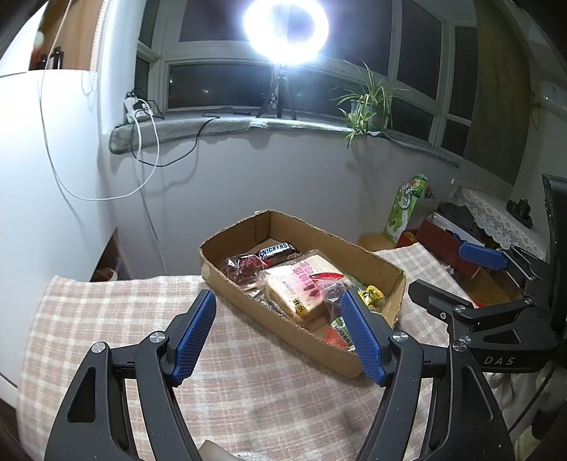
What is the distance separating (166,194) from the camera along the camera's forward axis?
599 millimetres

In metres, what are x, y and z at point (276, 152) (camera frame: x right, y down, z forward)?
(-0.021, -0.235, 0.633)

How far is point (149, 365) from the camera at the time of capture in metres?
0.052

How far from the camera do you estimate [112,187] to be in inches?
20.60

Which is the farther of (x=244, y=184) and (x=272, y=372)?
(x=244, y=184)

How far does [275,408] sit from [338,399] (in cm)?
7.0

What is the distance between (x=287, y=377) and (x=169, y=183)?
1.961 feet

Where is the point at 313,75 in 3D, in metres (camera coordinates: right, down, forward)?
(0.196, -1.003, 1.161)

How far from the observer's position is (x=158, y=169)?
552 millimetres

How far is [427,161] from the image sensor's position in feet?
2.659

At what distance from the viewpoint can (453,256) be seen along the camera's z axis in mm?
659

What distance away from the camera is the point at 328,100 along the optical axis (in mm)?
1282

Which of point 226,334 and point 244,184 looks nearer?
point 226,334

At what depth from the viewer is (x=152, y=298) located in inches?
10.30

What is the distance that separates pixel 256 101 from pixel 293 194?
859 millimetres

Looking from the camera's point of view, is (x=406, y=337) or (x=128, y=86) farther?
(x=128, y=86)

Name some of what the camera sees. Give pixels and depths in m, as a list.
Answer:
- checked cloth (115, 319): 0.216 m
- cardboard box (283, 330): 0.222 m

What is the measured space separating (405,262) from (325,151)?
436mm
